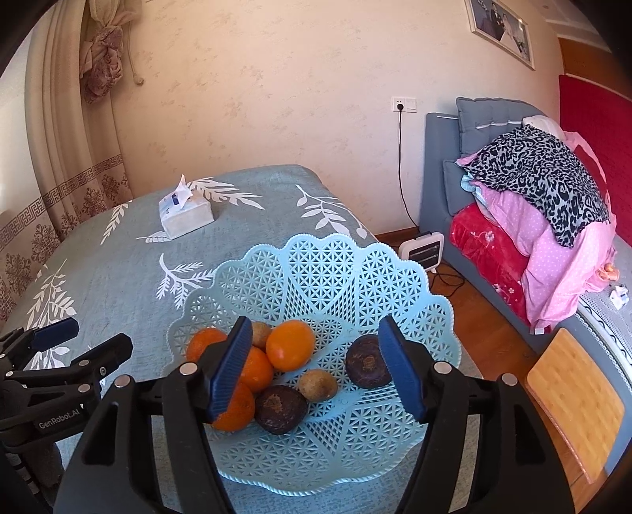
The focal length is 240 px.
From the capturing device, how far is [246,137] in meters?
1.03

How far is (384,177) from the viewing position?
133.9 cm

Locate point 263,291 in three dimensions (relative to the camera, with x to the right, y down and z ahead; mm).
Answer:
(-49, 32, 236)

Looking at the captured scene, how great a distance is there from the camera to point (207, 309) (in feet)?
0.66

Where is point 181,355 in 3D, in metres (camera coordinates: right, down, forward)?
(-0.103, 0.075, 0.160)

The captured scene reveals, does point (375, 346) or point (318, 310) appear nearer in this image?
point (375, 346)

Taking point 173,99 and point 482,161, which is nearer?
point 173,99

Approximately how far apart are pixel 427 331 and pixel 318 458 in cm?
11.6

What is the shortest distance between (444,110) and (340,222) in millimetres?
1443

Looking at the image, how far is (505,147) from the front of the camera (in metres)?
0.93

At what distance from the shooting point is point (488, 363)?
2.681ft

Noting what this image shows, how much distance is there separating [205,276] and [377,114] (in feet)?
4.11

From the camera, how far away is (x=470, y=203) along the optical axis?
3.744 feet

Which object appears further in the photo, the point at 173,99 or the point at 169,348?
the point at 173,99

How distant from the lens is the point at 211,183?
539 millimetres

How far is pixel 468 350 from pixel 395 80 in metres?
1.43

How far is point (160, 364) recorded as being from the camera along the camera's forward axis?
0.627ft

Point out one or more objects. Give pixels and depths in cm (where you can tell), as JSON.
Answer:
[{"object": "small heater", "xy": [423, 247], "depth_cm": 122.3}, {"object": "light blue lattice basket", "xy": [328, 269], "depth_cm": 23.7}, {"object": "wooden board", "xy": [577, 399]}]
